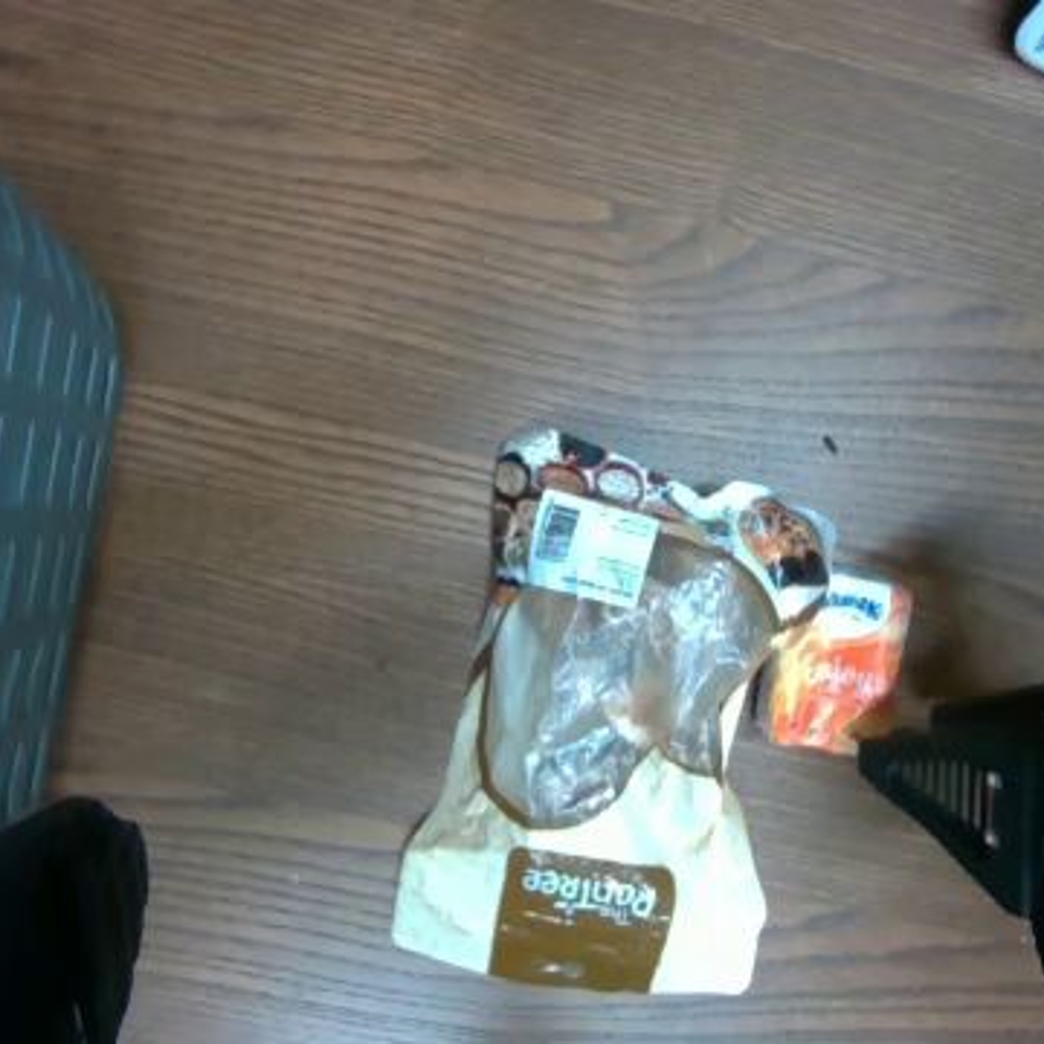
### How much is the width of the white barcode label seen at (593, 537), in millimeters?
about 46 millimeters

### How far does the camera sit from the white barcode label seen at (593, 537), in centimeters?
about 37.9 centimeters

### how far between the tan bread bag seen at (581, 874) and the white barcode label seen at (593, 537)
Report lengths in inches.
about 5.3 inches

